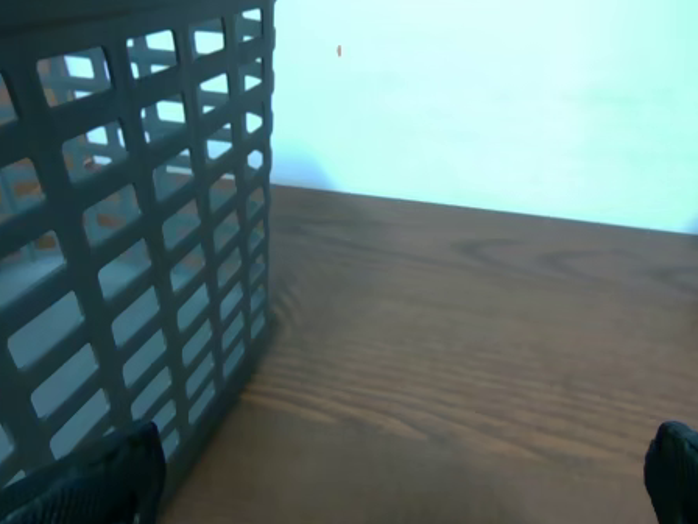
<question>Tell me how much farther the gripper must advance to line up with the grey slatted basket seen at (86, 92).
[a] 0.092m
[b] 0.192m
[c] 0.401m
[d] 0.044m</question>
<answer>a</answer>
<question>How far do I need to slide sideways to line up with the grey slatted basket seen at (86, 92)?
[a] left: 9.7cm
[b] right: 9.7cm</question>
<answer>a</answer>
